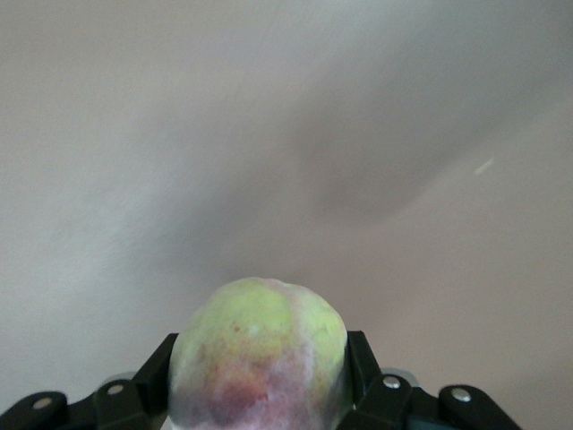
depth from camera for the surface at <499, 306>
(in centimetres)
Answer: 29.2 cm
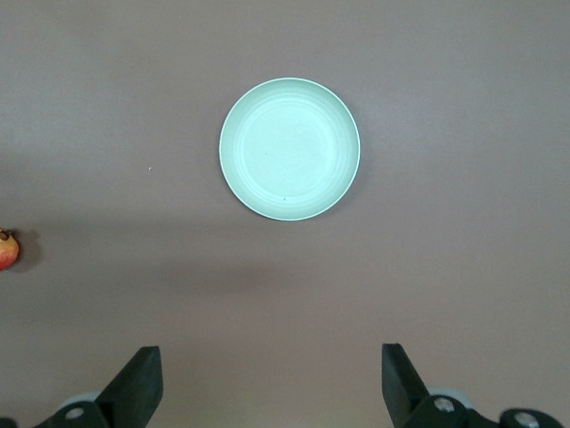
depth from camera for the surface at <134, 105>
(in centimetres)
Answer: 62.2 cm
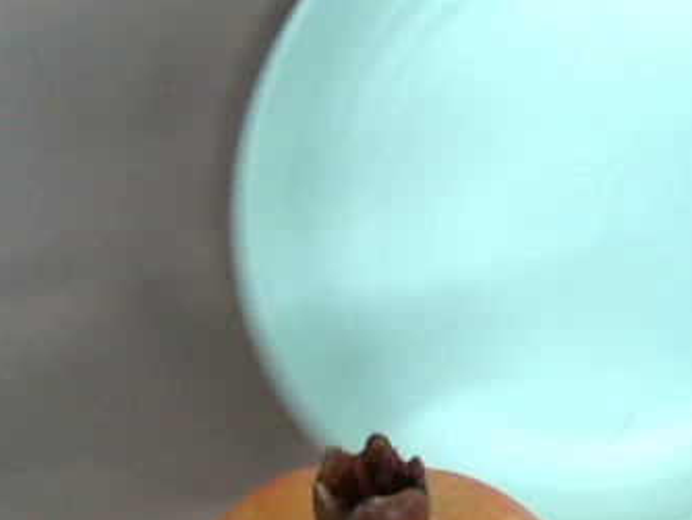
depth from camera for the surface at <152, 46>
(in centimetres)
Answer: 23.0 cm
